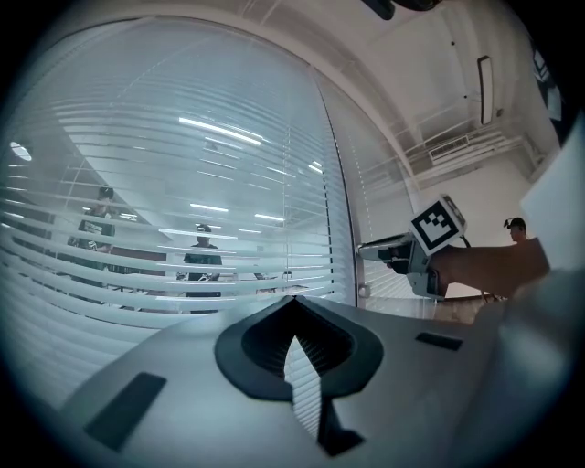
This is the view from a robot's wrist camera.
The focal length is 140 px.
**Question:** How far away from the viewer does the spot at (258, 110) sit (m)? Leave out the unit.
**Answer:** 0.237

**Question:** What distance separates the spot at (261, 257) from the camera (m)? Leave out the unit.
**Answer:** 0.186

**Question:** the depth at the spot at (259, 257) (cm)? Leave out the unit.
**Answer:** 18.5

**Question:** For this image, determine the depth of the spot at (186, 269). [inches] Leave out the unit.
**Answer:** 5.1

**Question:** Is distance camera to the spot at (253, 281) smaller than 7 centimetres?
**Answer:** no

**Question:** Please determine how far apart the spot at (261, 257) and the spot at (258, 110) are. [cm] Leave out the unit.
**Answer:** 30.5

